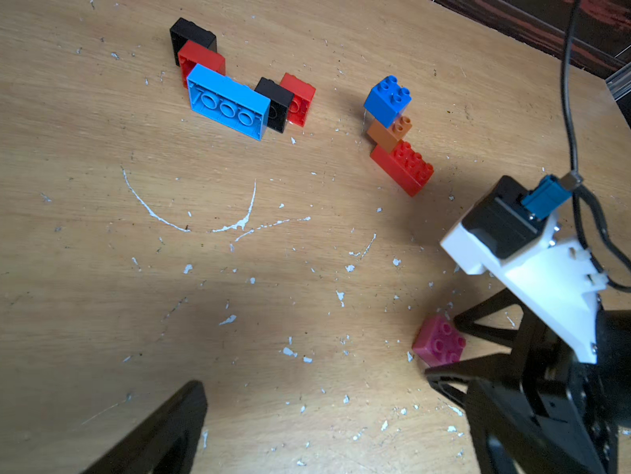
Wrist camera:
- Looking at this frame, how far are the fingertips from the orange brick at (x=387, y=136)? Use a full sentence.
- Distance from the claw tips to the orange brick at (x=387, y=136) is estimated at 23.1 cm.
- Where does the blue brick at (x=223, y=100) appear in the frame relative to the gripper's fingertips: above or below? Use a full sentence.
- The blue brick at (x=223, y=100) appears above the gripper's fingertips in the frame.
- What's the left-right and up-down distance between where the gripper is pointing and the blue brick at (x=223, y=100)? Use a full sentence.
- To line the gripper up with the blue brick at (x=223, y=100), it should move 9.1 cm left and 8.6 cm up.
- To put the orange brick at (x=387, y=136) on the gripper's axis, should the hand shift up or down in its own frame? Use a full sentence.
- In the gripper's own frame, pointing straight at the orange brick at (x=387, y=136) requires the gripper to move up.
